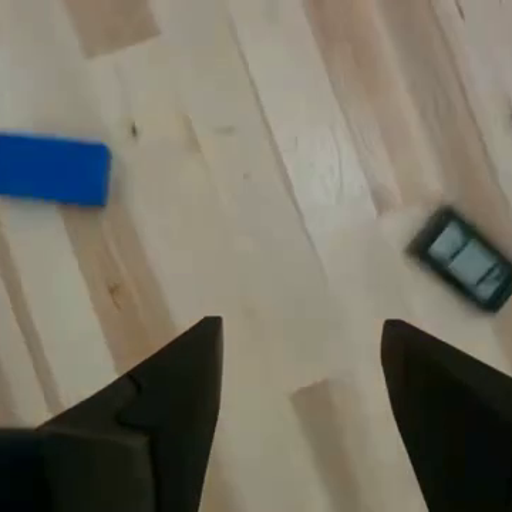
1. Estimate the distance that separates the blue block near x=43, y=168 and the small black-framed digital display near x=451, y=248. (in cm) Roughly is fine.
24 centimeters
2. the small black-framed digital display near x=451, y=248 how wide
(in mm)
34 millimeters
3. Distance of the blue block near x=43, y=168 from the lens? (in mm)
252 millimeters
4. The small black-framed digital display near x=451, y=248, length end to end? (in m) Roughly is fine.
0.06 meters
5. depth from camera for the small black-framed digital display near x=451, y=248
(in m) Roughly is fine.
0.27 meters
